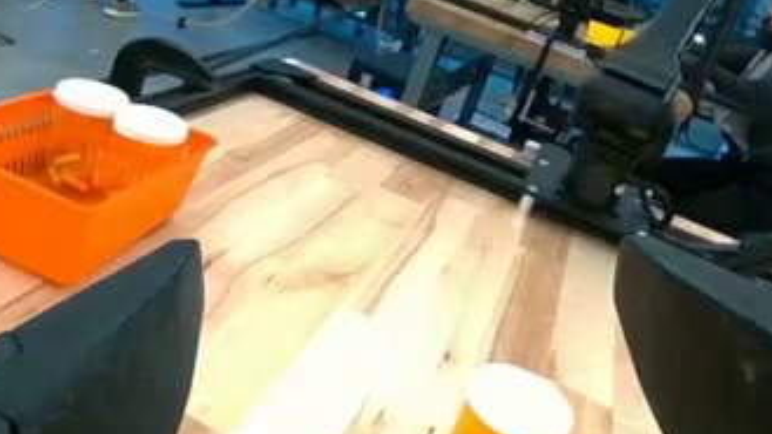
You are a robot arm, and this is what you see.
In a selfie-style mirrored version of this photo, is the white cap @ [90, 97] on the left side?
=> no
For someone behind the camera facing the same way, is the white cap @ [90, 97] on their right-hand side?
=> no
